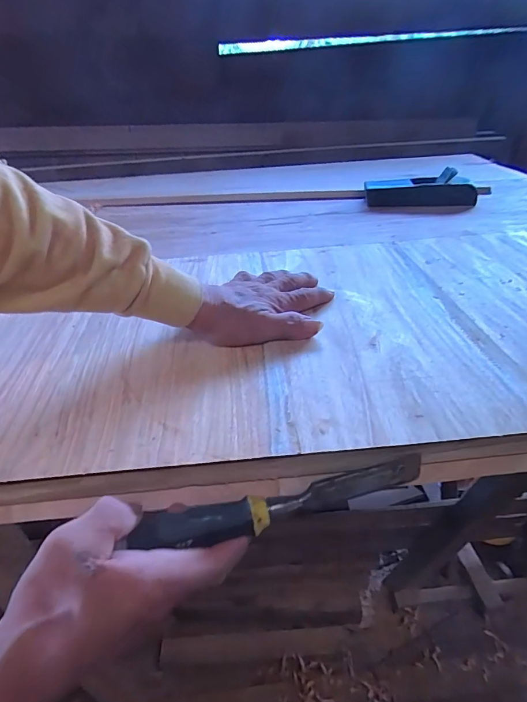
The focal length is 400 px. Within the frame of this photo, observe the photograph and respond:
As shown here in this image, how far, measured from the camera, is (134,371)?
38.9 centimetres

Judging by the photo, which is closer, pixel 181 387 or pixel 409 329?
pixel 181 387

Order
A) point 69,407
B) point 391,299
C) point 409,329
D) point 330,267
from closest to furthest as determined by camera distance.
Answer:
point 69,407, point 409,329, point 391,299, point 330,267

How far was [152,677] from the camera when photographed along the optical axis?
0.866 meters

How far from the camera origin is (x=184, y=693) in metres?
0.850

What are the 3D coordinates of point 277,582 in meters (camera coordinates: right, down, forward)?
(0.031, 0.539, 0.925)

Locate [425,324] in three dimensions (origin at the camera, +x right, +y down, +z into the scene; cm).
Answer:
(17.5, -2.8, 43.2)

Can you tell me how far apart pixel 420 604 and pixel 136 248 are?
102.8cm

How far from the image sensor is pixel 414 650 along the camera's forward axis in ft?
2.902

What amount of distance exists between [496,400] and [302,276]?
253mm

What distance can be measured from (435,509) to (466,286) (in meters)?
0.558

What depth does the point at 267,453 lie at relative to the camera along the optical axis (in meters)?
0.297

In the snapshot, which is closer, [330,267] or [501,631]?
[330,267]

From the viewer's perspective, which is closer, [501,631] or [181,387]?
[181,387]

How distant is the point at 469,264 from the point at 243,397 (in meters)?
0.389

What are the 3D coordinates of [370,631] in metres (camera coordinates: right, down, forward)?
(0.251, 0.659, 0.934)

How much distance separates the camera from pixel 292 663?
87.1 cm

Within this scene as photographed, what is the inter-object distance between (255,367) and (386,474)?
0.495 ft

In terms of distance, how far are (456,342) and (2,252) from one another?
1.332ft

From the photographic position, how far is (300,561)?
2.991 ft

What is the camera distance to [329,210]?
0.781m

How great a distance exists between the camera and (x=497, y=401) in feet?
1.078

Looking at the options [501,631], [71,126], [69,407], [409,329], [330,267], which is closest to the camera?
[69,407]
